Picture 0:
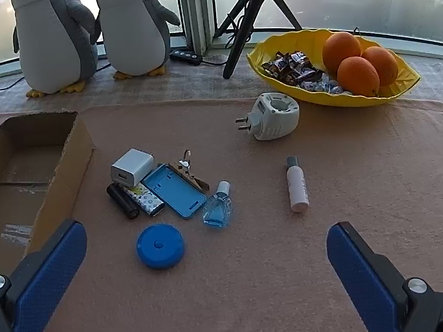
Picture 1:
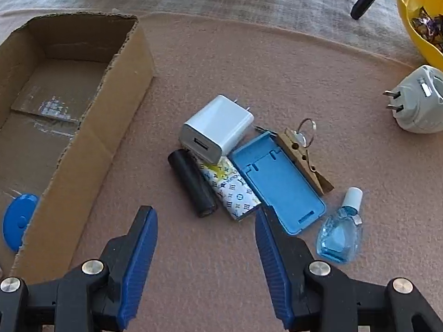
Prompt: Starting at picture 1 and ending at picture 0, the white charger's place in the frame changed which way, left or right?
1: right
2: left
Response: 2

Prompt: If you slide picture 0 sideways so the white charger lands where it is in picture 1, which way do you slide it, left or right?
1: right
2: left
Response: 1

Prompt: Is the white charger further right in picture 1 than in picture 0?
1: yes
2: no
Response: 1

